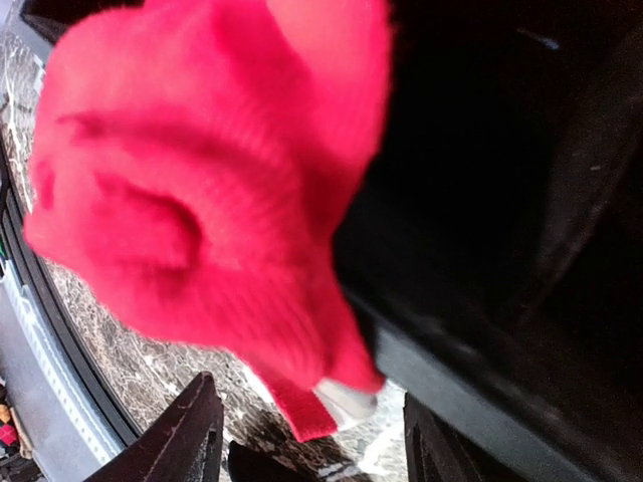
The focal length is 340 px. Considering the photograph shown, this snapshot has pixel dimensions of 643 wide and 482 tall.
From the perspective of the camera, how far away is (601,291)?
7.9 cm

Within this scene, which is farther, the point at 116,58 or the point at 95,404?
the point at 95,404

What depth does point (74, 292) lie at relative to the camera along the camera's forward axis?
0.666 ft

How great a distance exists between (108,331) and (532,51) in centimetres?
25.4

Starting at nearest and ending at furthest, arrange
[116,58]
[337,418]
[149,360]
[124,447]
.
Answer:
[116,58]
[337,418]
[149,360]
[124,447]

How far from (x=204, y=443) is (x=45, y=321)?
271 mm

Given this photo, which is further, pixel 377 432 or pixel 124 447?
pixel 124 447

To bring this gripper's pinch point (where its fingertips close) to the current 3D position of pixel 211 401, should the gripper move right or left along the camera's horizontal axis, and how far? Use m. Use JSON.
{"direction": "left", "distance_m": 0.027}

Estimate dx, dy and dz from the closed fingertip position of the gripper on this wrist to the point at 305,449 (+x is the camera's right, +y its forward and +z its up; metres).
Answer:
(-0.003, 0.041, -0.041)

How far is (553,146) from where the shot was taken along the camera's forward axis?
8.1cm

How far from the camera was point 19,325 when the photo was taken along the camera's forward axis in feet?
0.903

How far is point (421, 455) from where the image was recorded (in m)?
0.074

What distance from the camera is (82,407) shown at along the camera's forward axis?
0.731 ft

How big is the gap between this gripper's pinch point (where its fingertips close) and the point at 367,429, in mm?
41

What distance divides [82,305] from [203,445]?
185 millimetres

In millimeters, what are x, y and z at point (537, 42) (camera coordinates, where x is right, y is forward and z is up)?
(68, 77, 60)

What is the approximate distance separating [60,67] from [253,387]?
0.451 feet

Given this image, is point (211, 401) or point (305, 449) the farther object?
point (305, 449)

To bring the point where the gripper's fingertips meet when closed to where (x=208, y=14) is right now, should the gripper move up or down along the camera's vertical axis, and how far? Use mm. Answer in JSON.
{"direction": "up", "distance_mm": 84}

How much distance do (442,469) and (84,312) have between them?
0.233 m

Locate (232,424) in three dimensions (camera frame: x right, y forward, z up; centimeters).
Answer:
(-3.9, 15.1, -9.1)

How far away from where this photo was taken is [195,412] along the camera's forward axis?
0.238ft

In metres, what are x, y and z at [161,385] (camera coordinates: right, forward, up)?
(-0.086, 0.171, -0.082)

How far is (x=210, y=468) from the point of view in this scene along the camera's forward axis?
7.7 cm

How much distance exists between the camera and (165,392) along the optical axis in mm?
171

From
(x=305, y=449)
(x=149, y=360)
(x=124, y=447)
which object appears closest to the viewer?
(x=305, y=449)

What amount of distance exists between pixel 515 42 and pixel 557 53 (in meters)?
0.014
